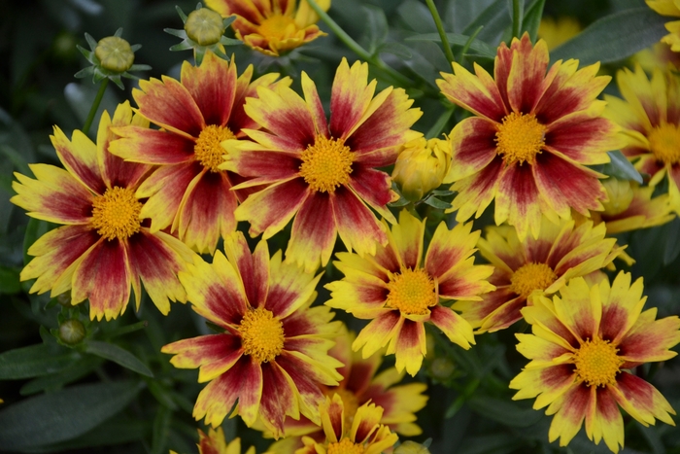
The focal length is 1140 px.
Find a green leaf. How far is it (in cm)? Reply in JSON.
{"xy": [614, 37], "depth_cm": 32.3}
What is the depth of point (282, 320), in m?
0.293
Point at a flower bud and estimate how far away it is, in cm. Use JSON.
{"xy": [422, 166], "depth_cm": 26.8}
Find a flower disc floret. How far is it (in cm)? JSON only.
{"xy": [117, 213], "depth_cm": 29.0}
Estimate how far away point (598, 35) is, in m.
0.324
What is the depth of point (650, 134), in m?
0.324
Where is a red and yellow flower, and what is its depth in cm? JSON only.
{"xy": [98, 227], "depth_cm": 29.1}
